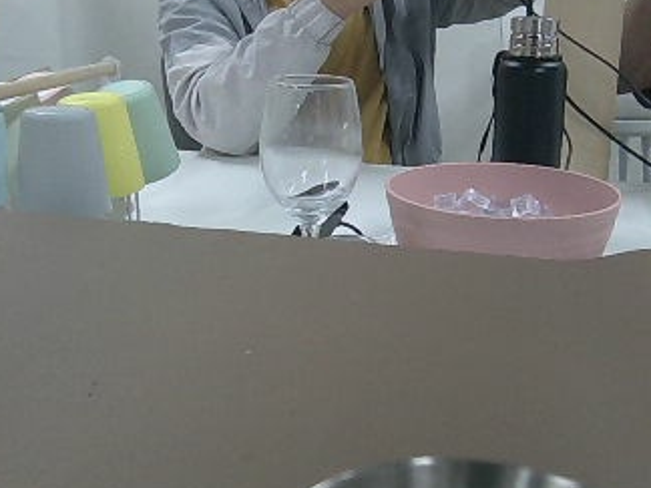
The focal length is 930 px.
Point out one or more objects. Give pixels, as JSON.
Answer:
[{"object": "pink bowl", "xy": [503, 211]}]

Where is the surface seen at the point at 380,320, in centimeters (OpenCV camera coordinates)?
(2.8, 3.9, 47.7)

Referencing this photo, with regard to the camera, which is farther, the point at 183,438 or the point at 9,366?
the point at 9,366

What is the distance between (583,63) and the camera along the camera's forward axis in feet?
3.625

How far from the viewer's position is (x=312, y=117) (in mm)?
657

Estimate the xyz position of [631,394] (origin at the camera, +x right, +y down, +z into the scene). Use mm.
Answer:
(132, 65, 399)

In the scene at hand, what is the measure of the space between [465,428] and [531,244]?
1.140 feet

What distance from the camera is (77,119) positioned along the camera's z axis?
73.5 centimetres

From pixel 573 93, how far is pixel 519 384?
0.781m

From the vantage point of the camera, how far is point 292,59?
120.5cm

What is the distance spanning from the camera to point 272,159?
0.671 meters

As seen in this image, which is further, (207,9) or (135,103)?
(207,9)

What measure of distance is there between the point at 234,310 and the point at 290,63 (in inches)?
30.26

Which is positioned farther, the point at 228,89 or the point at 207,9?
the point at 207,9

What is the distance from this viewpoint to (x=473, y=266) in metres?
0.560

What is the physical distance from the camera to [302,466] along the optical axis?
13.55 inches

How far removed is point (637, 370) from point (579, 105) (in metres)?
0.752

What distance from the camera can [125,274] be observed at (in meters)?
0.541
